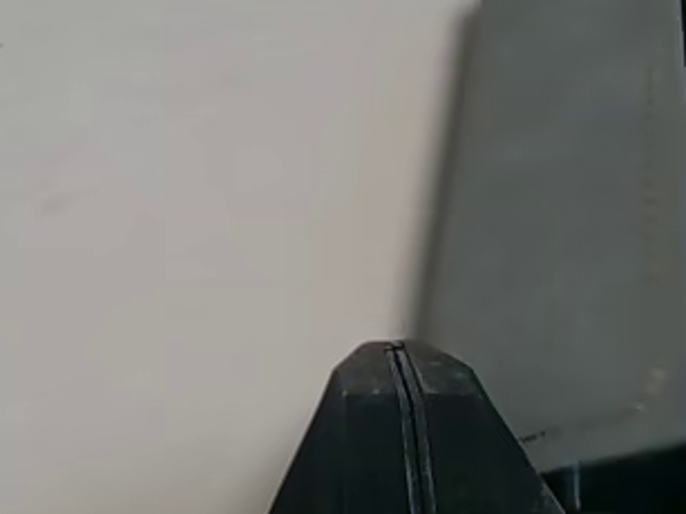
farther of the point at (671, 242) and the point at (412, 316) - The point at (412, 316).
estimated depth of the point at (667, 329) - 10.6 cm.
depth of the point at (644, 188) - 12.2 cm.
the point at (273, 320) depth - 17.3 cm.
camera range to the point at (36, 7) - 24.8 cm.
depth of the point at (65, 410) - 16.3 cm.
